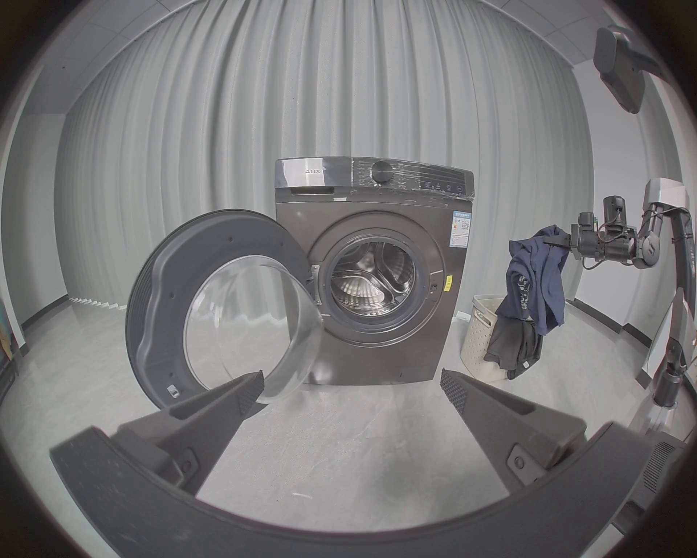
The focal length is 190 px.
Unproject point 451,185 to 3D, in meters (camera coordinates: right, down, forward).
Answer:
(0.303, -0.270, 0.470)

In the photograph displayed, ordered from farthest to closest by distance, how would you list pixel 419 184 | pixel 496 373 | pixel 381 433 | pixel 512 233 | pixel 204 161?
pixel 512 233
pixel 204 161
pixel 496 373
pixel 381 433
pixel 419 184

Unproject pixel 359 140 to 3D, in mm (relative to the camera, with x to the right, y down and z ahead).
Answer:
(66, -761, 889)

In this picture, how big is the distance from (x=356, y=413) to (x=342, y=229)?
660mm

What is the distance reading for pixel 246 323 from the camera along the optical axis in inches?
13.94

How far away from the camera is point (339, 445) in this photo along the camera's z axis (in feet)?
1.632

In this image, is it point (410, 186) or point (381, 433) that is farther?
point (381, 433)

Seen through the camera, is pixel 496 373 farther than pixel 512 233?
No

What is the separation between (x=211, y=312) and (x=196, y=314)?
25 mm

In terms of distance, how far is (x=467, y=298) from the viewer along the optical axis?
123.9 cm

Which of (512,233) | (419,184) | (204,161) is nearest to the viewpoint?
(419,184)

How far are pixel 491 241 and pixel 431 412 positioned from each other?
1085mm

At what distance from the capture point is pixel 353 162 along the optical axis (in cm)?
45.9

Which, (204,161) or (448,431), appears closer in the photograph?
(448,431)

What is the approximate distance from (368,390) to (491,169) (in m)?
1.455

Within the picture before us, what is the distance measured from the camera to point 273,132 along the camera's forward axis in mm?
832

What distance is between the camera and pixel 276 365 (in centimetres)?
44.9

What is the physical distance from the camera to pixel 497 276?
116.8 cm

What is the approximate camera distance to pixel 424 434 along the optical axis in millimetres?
519

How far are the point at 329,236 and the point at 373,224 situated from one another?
0.131 m

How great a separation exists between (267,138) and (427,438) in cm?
153.1

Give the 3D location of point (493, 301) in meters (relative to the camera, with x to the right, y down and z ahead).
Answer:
(0.736, 0.112, 0.802)

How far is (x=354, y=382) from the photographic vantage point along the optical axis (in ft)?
2.371
